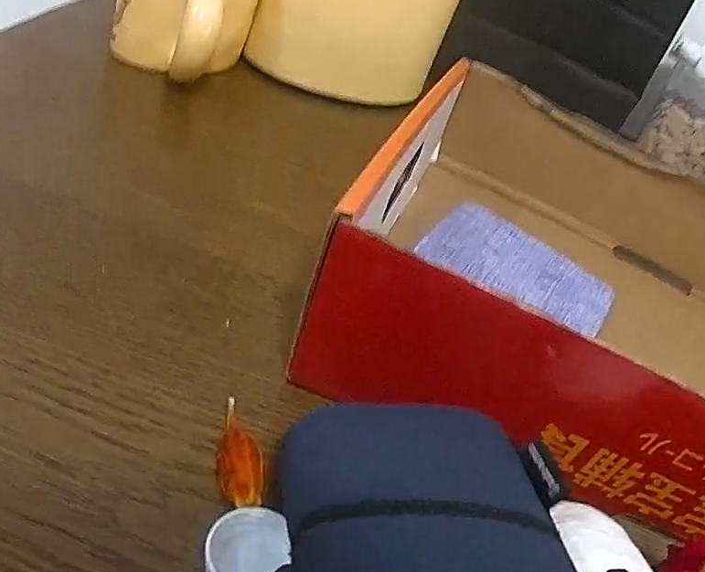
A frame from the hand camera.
Now find how far the spot at 25,26 is from the spot at 195,322. Report lengths in centimeters.
33.8
Can you tell how far the spot at 122,143 is from the camera? Report lengths in centimeters.
34.3
How much distance separates the camera from the spot at 422,175? Report lengths in centimeters.
39.1
Give me the depth of the spot at 25,26. Report lengths in centimeters.
44.1
Pick the farther one: the spot at 582,193 or the spot at 531,404.
spot at 582,193
